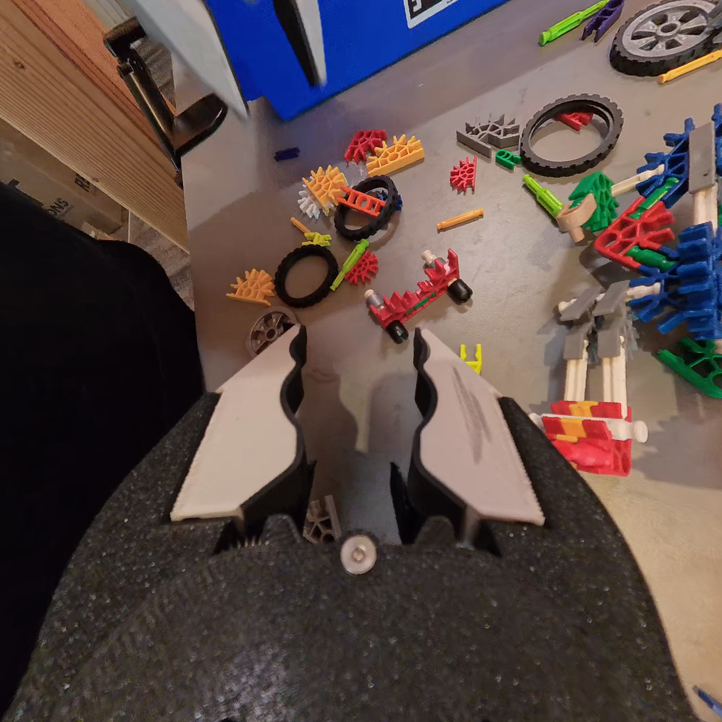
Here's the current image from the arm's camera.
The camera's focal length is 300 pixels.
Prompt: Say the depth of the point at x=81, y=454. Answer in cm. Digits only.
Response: 13.6

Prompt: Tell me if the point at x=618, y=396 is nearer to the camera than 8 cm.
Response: no

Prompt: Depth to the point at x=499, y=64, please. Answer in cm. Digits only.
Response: 19.9

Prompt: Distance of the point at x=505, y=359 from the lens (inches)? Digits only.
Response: 5.6

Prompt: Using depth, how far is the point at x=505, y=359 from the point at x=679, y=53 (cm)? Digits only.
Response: 17.6

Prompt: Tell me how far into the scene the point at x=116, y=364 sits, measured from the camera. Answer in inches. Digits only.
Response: 6.8

